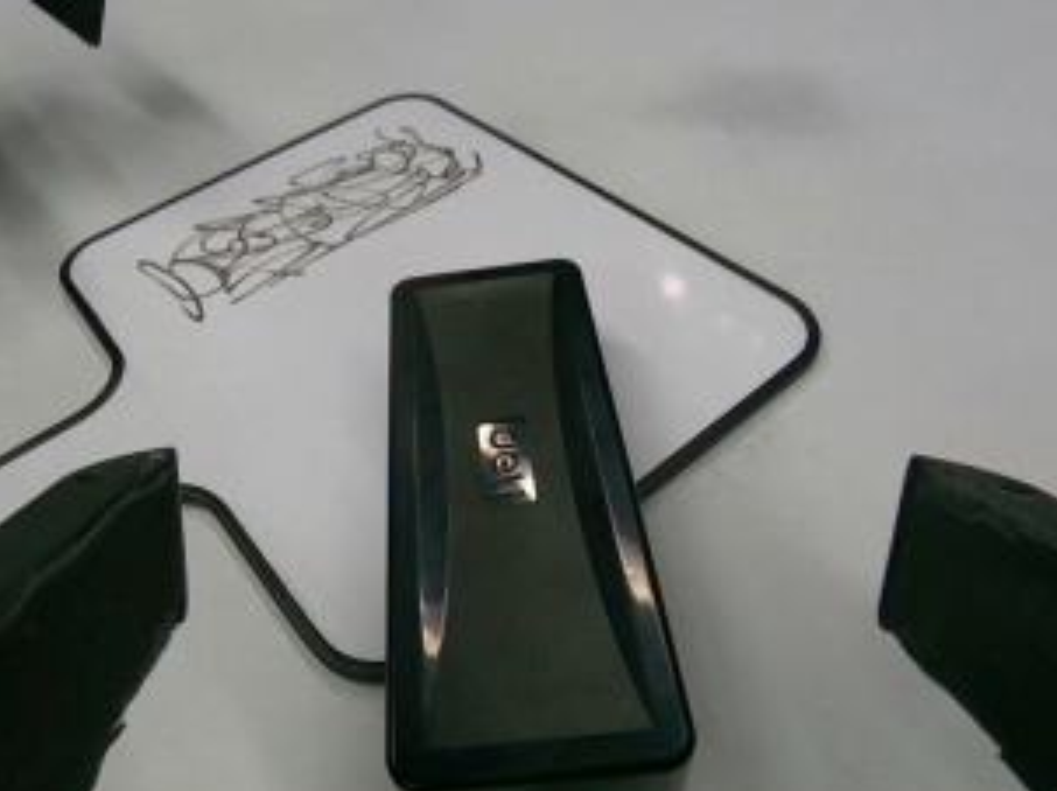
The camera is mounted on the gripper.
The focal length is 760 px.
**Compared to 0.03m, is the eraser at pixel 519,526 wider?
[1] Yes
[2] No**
[1] Yes

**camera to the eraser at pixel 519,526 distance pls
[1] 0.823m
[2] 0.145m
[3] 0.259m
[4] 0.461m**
[2] 0.145m

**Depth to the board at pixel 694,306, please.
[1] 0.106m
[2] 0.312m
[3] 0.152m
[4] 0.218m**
[4] 0.218m

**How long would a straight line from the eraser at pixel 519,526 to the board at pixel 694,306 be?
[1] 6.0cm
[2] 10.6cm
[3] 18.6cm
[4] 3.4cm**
[2] 10.6cm

